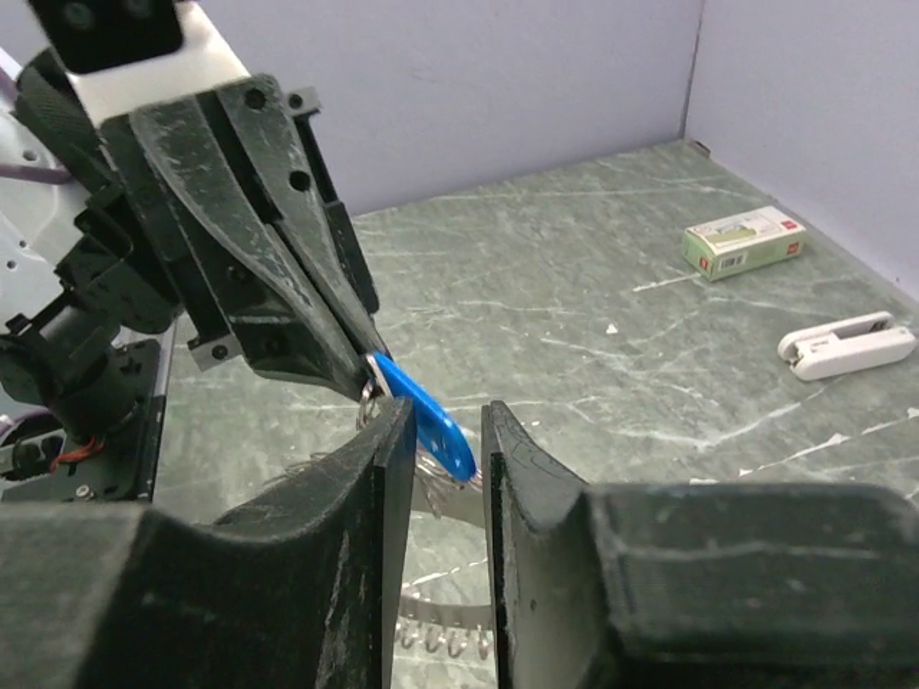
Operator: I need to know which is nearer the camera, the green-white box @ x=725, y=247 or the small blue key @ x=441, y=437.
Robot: the small blue key
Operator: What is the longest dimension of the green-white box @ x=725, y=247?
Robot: 0.120 m
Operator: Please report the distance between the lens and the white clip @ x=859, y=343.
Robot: 0.472 m
